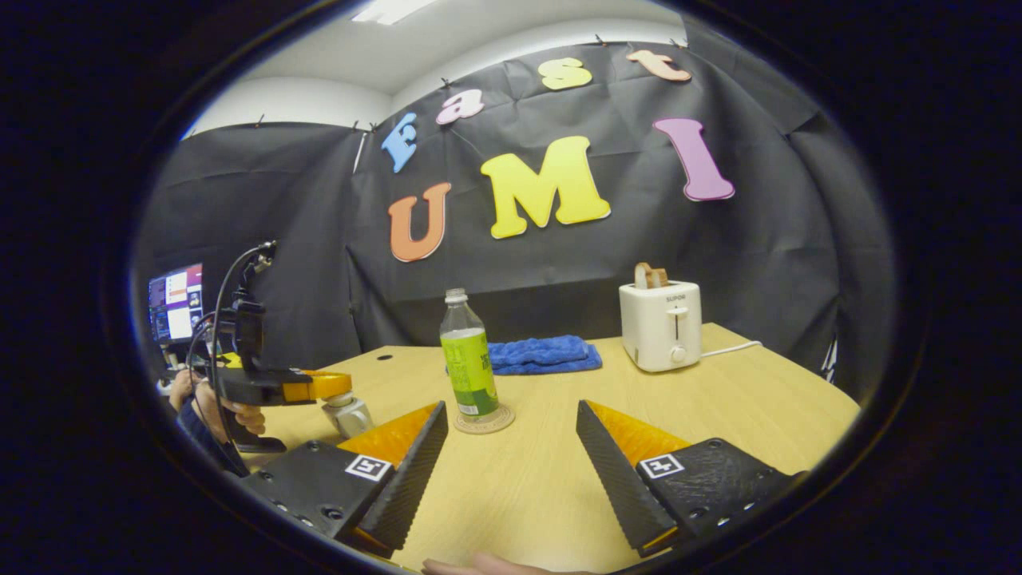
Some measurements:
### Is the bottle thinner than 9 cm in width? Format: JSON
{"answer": true}

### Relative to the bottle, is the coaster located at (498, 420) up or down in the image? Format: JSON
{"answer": "down"}

